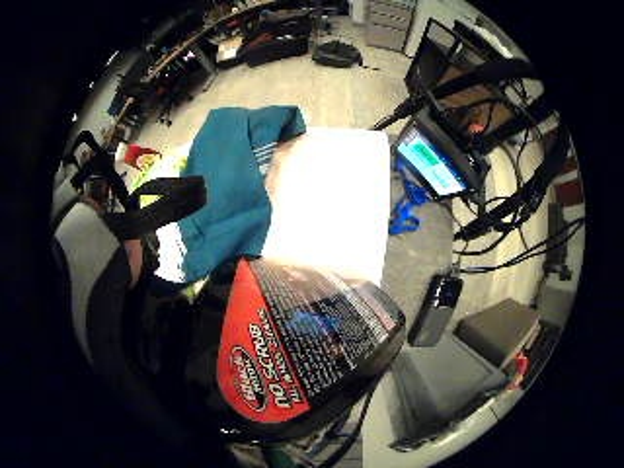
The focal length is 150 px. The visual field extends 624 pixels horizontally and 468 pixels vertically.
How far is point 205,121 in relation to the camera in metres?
0.186

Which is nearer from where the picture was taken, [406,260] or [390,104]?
[406,260]

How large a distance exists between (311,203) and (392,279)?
0.191m

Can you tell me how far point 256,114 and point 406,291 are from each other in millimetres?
386

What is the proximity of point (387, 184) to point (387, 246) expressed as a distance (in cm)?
10.3

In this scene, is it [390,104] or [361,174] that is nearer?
[361,174]

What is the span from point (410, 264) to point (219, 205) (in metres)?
0.336

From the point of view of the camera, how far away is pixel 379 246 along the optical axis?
225 millimetres

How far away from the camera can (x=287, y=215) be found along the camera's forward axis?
0.243 metres

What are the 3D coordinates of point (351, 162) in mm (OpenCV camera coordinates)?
(60, -106, 233)

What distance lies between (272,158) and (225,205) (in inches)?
4.60

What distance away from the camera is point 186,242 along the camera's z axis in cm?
22.3

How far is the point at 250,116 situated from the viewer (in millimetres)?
185

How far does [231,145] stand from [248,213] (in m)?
0.116

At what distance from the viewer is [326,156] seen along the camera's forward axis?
0.782 ft

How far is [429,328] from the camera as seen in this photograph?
18.5 cm

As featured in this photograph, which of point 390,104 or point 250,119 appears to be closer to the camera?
point 250,119

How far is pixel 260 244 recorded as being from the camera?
24.2cm

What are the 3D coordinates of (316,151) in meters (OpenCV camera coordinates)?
(0.000, -0.130, 0.240)

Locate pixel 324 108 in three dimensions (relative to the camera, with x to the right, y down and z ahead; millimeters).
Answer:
(50, -747, 775)

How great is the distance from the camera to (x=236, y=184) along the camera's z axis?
0.205 m
